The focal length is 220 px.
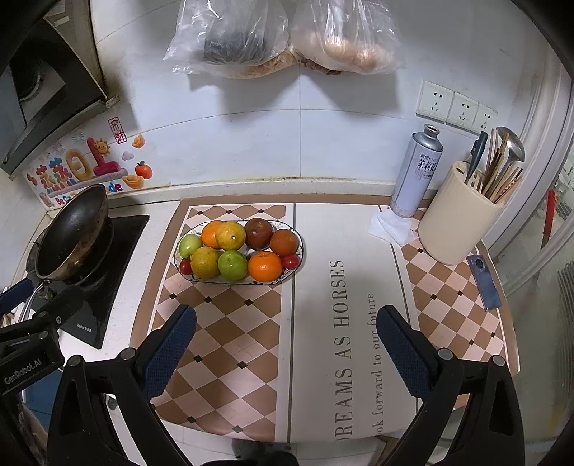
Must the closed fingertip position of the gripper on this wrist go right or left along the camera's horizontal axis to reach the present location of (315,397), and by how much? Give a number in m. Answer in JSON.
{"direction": "right", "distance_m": 0.047}

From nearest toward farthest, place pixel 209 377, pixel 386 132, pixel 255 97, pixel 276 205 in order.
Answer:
pixel 209 377 → pixel 255 97 → pixel 386 132 → pixel 276 205

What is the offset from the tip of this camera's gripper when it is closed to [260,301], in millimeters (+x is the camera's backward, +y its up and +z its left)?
(-279, -73, 49)

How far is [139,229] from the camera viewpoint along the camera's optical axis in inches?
20.99

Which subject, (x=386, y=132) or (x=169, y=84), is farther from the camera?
(x=386, y=132)

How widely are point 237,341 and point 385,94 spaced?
0.57 m

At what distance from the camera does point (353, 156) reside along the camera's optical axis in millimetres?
498

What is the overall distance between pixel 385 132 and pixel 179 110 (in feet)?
1.56

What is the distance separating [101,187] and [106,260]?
0.662 feet

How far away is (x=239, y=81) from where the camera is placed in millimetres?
353

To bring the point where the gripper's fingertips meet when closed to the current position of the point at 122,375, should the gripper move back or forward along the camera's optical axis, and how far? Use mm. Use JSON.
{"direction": "back", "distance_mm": 77}

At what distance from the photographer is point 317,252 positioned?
47.2 cm

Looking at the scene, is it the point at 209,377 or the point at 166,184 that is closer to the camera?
the point at 209,377

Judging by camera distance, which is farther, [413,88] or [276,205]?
[276,205]

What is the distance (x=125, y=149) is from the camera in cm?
45.6

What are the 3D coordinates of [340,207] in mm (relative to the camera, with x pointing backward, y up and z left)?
(-552, 93, -141)

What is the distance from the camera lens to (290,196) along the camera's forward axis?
58.1 centimetres

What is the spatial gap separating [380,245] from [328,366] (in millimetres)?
290

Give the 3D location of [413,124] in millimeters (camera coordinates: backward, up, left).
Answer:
(-401, 278, -299)

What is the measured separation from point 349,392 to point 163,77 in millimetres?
706

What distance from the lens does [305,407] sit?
28.8 centimetres

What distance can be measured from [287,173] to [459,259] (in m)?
0.48

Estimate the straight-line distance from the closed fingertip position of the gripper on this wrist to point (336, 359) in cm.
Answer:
27.7

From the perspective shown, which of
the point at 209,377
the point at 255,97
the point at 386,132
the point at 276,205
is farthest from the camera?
the point at 276,205

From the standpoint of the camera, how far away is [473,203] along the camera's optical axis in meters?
0.30

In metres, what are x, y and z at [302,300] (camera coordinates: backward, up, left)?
(-0.408, -0.107, -0.032)

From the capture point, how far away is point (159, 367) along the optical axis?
6.9 cm
